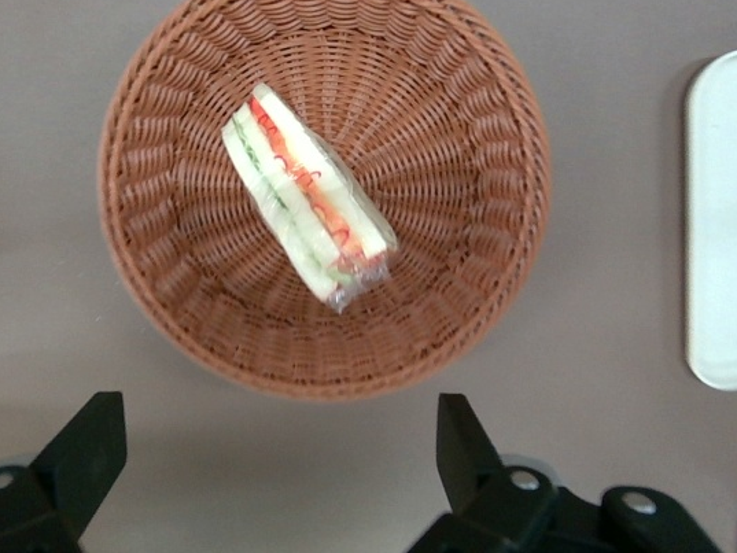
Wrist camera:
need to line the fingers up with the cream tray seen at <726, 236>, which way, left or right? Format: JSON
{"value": "right"}

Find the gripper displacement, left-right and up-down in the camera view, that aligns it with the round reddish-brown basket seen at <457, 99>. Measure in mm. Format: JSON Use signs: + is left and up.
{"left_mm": -106, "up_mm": 108}

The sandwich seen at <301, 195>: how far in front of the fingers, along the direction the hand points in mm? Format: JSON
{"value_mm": 146}

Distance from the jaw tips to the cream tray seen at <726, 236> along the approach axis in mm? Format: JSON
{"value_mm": 246}

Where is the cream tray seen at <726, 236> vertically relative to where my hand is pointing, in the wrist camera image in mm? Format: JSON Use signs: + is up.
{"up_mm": 7}

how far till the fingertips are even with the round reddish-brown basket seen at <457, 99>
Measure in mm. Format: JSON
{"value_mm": 227}

